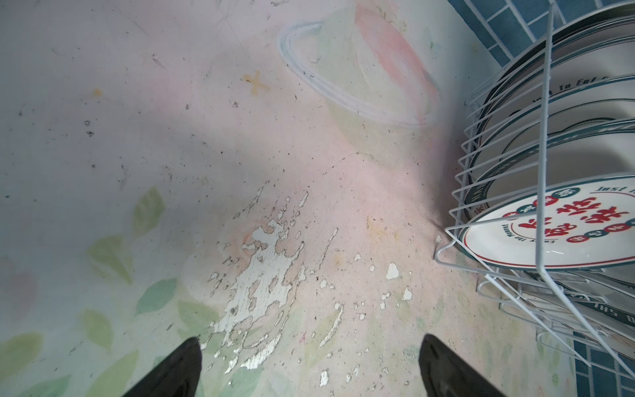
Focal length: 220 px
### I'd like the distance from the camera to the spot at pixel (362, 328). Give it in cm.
23.1

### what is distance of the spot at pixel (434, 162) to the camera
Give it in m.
0.322

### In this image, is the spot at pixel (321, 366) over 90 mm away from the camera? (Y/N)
Y

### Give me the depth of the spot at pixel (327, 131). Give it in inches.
9.3

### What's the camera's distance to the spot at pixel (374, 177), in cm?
26.1

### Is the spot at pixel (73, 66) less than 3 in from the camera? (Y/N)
N

